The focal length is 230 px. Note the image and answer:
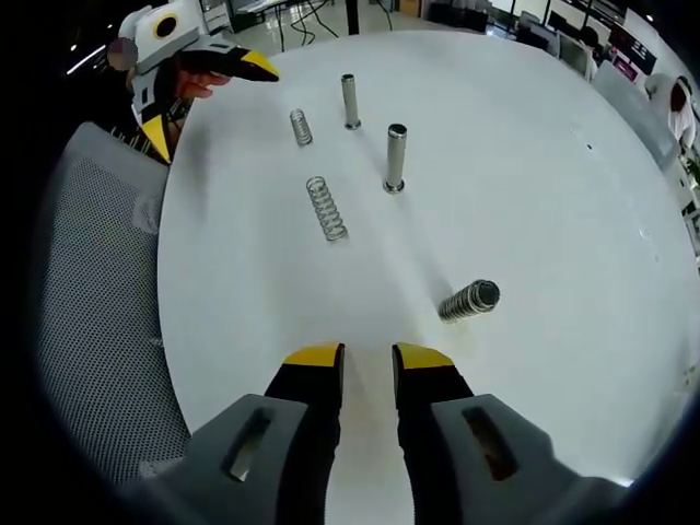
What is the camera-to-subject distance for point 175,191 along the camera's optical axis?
215 millimetres

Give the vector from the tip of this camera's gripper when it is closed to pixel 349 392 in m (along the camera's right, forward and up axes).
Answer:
(-0.010, -0.001, -0.024)

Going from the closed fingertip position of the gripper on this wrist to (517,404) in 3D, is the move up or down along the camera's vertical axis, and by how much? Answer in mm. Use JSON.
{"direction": "down", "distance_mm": 45}

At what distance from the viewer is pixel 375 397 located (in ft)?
0.401

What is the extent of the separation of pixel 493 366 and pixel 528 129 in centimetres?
33.2

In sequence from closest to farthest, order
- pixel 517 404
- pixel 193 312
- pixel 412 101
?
pixel 517 404
pixel 193 312
pixel 412 101

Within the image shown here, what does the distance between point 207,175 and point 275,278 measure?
0.170 meters

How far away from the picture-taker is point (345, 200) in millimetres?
188

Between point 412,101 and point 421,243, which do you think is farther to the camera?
point 412,101

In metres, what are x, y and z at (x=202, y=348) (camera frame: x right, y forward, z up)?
(-0.119, 0.137, -0.073)

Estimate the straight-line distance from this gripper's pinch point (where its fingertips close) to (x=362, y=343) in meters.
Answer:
0.014

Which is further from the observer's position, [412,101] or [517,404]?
[412,101]

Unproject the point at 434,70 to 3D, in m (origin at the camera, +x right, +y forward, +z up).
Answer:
(0.137, 0.307, 0.329)

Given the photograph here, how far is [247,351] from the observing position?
5.39 inches

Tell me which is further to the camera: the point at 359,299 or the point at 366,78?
the point at 366,78

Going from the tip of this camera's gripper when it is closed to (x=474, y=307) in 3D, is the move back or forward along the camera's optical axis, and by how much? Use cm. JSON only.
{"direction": "back", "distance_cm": 2.5}

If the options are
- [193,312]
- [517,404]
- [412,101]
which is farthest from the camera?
[412,101]

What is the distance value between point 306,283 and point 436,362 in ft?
0.336

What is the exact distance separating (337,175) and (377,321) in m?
0.131

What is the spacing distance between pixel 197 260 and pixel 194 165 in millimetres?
153

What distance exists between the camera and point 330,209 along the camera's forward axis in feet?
0.601

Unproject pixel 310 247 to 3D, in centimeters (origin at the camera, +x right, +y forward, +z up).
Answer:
(-3.6, 17.0, 0.4)

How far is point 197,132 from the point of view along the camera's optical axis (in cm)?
27.2

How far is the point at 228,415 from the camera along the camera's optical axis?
0.172ft

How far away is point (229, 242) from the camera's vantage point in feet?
0.580

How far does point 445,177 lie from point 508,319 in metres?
0.134

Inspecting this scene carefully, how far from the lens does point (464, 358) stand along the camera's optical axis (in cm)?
12.9
